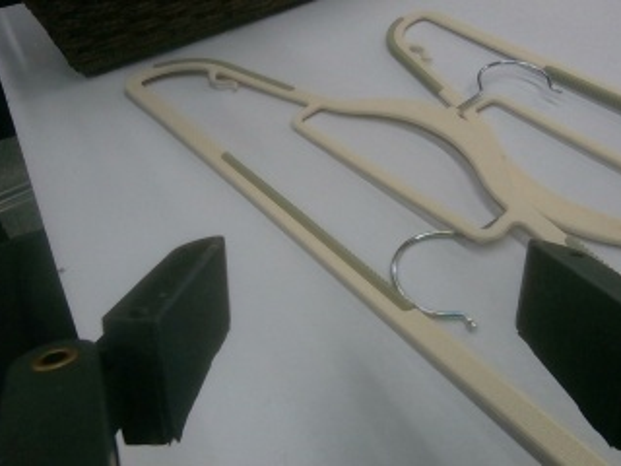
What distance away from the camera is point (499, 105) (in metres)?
0.27

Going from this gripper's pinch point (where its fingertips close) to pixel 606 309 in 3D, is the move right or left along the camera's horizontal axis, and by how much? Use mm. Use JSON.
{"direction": "right", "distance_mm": 37}

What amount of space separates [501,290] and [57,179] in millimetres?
259

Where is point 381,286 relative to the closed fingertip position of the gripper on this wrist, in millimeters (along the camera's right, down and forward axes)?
(16, 15, 73)

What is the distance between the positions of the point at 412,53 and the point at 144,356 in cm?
30.9

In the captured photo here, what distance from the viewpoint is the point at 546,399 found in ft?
0.48

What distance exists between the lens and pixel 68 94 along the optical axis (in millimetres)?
330

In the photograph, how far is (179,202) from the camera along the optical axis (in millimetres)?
239

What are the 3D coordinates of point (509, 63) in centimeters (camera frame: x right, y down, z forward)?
(14.4, -12.3, 29.6)

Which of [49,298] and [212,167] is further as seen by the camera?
[49,298]

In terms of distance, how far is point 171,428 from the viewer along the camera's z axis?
0.07 meters

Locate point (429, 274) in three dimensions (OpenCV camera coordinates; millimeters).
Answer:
(54, 19, 188)

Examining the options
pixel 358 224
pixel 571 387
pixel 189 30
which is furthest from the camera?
pixel 189 30

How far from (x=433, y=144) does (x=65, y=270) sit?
211 millimetres

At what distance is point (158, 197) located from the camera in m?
0.24

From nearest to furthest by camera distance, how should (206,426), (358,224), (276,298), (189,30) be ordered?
(206,426)
(276,298)
(358,224)
(189,30)

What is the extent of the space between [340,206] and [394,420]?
0.11 metres

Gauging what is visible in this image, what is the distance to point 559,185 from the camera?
215 millimetres

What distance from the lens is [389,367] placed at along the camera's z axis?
0.16 m

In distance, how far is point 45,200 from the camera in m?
0.25

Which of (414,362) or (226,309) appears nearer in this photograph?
(226,309)

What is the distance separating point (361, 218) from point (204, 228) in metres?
0.08

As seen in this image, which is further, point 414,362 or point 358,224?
point 358,224

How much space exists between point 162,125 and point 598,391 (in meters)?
0.28

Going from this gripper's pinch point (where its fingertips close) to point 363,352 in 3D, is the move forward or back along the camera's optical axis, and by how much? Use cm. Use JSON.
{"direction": "forward", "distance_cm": 5.7}

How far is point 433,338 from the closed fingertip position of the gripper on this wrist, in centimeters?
7.3

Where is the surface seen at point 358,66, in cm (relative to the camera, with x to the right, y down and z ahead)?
(3.6, -12.5, 31.4)
